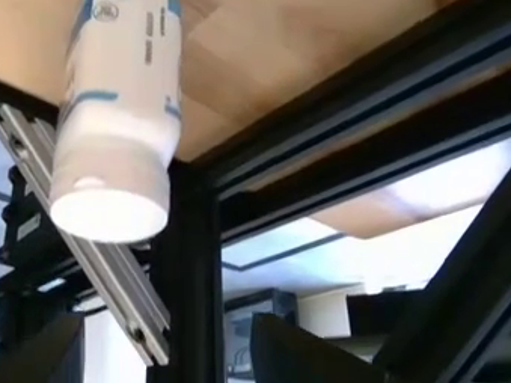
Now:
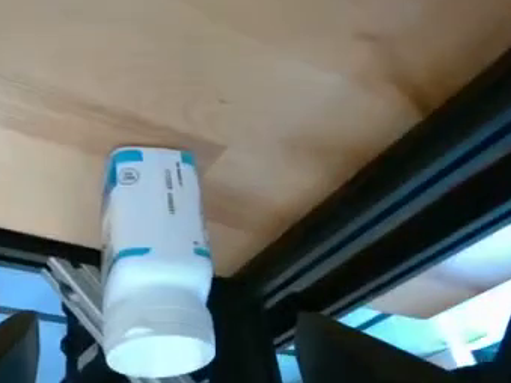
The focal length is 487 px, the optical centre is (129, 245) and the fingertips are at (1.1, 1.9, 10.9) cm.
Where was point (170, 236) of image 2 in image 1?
[141, 87]
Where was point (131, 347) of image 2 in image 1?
[80, 199]
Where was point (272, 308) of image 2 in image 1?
[225, 201]
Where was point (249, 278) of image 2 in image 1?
[207, 167]
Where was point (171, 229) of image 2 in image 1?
[143, 80]
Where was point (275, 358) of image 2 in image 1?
[219, 253]
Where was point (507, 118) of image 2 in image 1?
out of view
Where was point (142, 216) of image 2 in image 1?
[114, 58]
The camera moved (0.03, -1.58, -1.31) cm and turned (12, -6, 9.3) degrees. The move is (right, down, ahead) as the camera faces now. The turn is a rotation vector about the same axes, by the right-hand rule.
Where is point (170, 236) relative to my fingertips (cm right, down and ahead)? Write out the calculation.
Same point in image 1: (141, 87)
Lens distortion: small
Without the rotation = (141, 87) rotated by (-12, 6, -9.3) degrees = (174, 189)
Shift in y = 189 - 236 = -47 px
Pixels from centre = 189 - 245 = -56 px
Depth = (focal length * move down - pixels from centre * move ahead) / shift = (487 * (-1.58) - (-56) * (-1.31)) / (-47) = (-769.46 - 73.36) / (-47) = -842.82 / (-47) = 17.9 cm
Right of the camera = (x - centre x) * depth / focal length = (170 - 129) * 17.9 / 487 = 1.5 cm
Down from the camera = (y - centre y) * depth / focal length = (236 - 245) * 17.9 / 487 = -0.3 cm
Offset = (right, down, depth) - fingertips = (1.5, -0.3, 17.9) - (1.1, 1.9, 10.9) = (0.4, -2.2, 7.0) cm
Between the fingers? no
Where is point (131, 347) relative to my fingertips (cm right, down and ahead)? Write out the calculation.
Same point in image 1: (80, 199)
Lens distortion: small
Without the rotation = (80, 199) rotated by (-12, 6, -9.3) degrees = (133, 305)
Shift in y = 305 - 347 = -42 px
Pixels from centre = 305 - 245 = 60 px
Depth = (focal length * move down - pixels from centre * move ahead) / shift = (487 * (-1.58) - 60 * (-1.31)) / (-42) = (-769.46 - (-78.6)) / (-42) = -690.86 / (-42) = 16.4 cm
Right of the camera = (x - centre x) * depth / focal length = (131 - 129) * 16.4 / 487 = 0.1 cm
Down from the camera = (y - centre y) * depth / focal length = (347 - 245) * 16.4 / 487 = 3.4 cm
Offset = (right, down, depth) - fingertips = (0.1, 3.4, 16.4) - (1.1, 1.9, 10.9) = (-1.0, 1.5, 5.5) cm
Between the fingers? no
